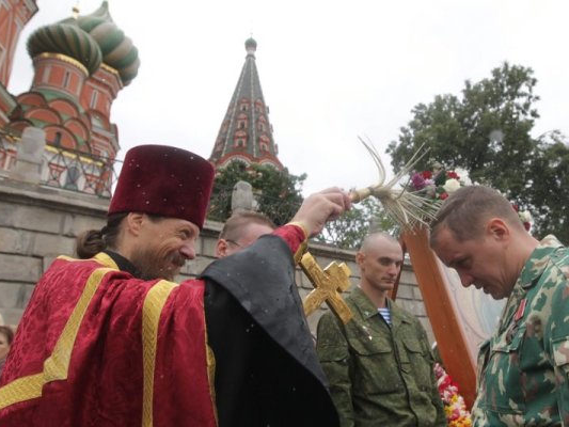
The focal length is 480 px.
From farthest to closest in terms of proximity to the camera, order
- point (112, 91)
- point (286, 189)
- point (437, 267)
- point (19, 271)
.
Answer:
point (112, 91)
point (286, 189)
point (19, 271)
point (437, 267)

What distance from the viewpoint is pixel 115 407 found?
4.39 feet

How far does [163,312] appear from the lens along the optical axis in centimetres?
138

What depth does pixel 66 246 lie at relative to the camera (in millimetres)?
6646

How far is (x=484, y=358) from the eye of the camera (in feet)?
6.66

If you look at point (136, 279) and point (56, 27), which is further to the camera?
point (56, 27)

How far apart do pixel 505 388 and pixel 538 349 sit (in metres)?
0.21

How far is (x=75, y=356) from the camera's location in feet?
4.41

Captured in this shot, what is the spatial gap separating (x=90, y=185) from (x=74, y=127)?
16449 millimetres

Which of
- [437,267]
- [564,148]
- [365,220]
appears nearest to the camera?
[437,267]

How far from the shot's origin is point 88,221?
22.7ft

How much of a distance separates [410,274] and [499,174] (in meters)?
14.3

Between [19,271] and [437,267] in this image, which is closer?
[437,267]

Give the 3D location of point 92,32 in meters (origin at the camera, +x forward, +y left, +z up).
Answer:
(28.12, 11.19, 10.54)

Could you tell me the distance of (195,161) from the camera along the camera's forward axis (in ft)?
6.52

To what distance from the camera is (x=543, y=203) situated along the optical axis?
21937mm

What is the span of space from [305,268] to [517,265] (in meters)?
1.17

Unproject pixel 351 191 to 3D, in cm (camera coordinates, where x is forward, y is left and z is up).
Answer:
(212, -30, 10)

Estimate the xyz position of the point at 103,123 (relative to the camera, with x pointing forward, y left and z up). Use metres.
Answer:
(27.23, 10.24, 5.09)

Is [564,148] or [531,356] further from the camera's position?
[564,148]

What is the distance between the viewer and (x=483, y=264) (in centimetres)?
193

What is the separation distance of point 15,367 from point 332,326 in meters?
2.05

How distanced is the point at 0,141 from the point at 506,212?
8364 mm
